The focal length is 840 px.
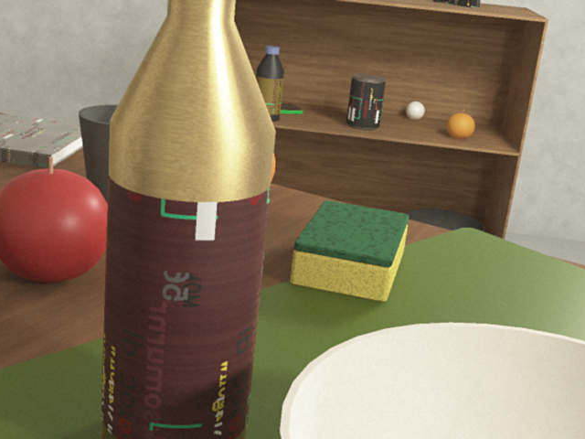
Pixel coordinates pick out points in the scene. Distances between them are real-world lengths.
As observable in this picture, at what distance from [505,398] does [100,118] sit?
0.427 metres

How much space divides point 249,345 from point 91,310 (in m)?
0.179

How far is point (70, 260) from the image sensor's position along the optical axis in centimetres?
51.2

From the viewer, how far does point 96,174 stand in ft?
2.129

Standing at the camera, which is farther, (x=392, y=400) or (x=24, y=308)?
(x=24, y=308)

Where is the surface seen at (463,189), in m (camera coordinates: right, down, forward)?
(0.418, -0.073, 2.077)

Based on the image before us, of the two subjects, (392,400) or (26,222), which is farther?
(26,222)

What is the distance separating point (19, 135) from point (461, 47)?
1368 mm

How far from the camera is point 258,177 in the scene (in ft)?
1.085

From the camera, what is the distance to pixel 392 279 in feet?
1.903

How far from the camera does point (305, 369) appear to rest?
319 millimetres

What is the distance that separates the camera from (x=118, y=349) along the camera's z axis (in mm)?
349

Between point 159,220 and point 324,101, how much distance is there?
1.744m

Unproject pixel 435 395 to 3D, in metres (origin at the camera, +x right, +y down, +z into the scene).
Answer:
(0.062, 0.076, 0.368)

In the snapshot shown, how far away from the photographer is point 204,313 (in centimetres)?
33.6

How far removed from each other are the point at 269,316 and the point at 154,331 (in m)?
0.191

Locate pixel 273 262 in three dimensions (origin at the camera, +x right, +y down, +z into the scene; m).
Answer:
(-0.014, 0.031, 0.609)

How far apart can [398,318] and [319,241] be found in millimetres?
74

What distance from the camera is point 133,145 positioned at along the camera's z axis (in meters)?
0.317

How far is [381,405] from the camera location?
0.356m
